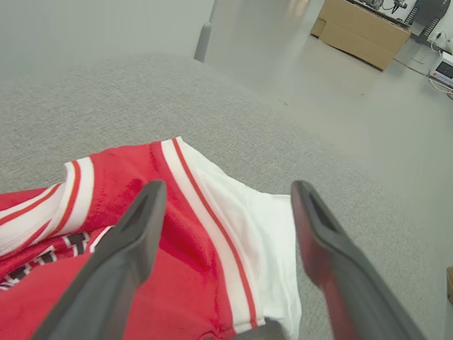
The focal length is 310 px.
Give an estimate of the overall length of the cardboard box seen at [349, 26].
2.0 feet

